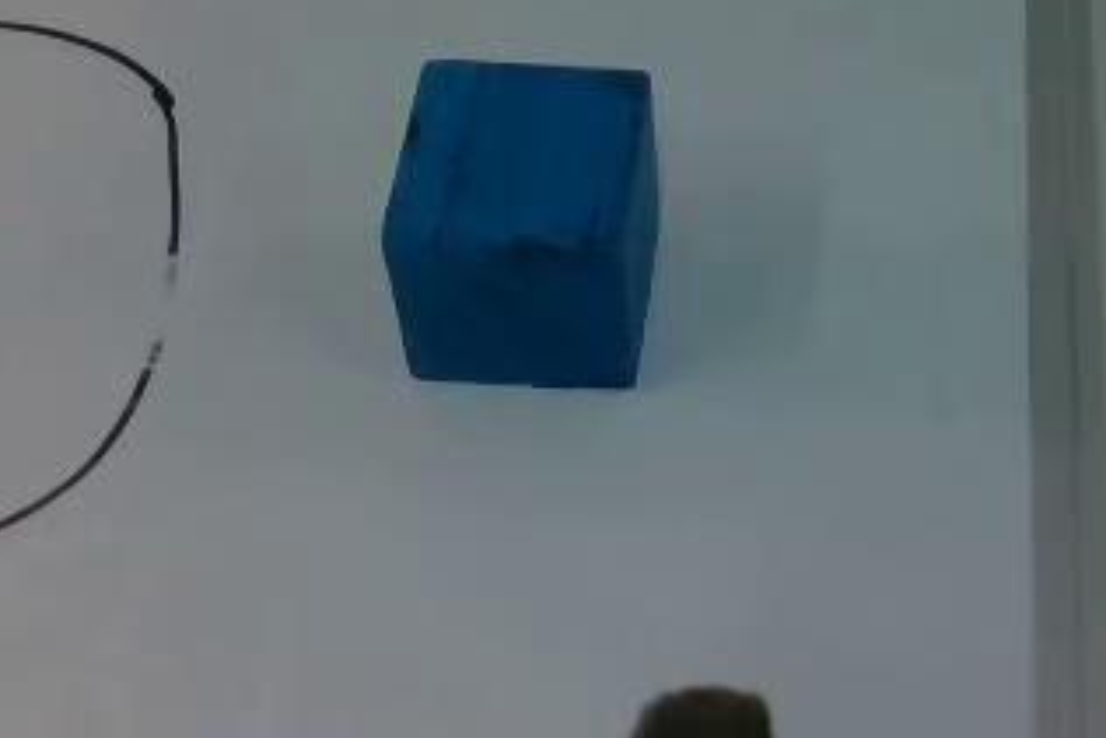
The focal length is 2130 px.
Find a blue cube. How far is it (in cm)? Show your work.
Position in the image: (523, 222)
Opposite edges: (511, 382), (529, 64)
Span in the image = √((529 - 511)² + (382 - 64)²) = 319 px
Real span ≈ 6.8 cm
Depth = focal length × real span / span in the image = 2130 × 6.8 / 319 = 45.4 cm
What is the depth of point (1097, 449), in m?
0.456
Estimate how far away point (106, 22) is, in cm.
53.6
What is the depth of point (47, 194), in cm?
50.1
